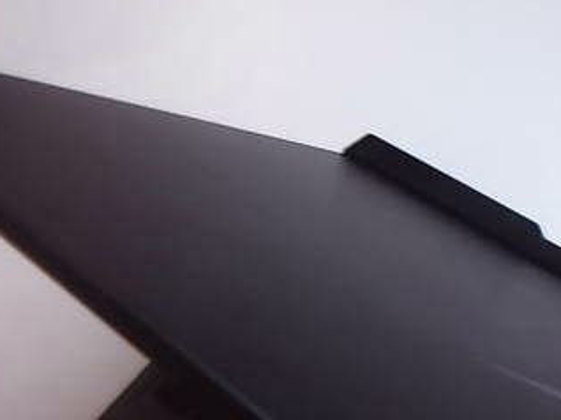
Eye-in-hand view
sensor-to-spot at pixel column 447, row 203 distance (m) ... 0.384
the spot at pixel column 443, row 207 depth from viewpoint (m) ... 0.382
real distance the spot at pixel column 112, row 15 to the spot at pixel column 447, row 203 (m) ... 0.264
dist the spot at pixel column 438, row 7 to the spot at pixel column 50, row 366 (m) ... 0.286
depth of the spot at pixel column 112, row 15 (m) ... 0.524
